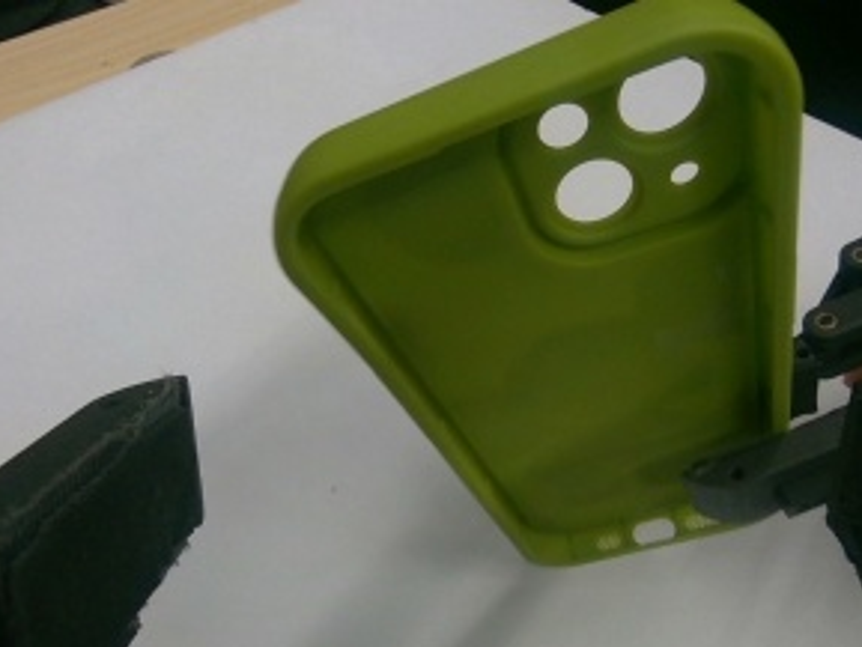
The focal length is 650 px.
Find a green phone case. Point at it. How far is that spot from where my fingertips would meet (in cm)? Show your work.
Where the fingertips would meet: pixel (511, 400), depth ≈ 11.4 cm
Green phone case: pixel (568, 314), depth ≈ 13.4 cm
Forward = object depth - fingertip depth = 13.4 - 11.4 = 2.0 cm
Right of the fingertips ≈ 1.3 cm
Down from the fingertips ≈ -1.6 cm
Straight-line distance = √(forward² + right² + down²) = √(2.0² + 1.3² + (-1.6)²) = 2.9 cm
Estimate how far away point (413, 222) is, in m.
0.12
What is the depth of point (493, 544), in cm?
21.9
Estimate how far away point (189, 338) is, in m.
0.25
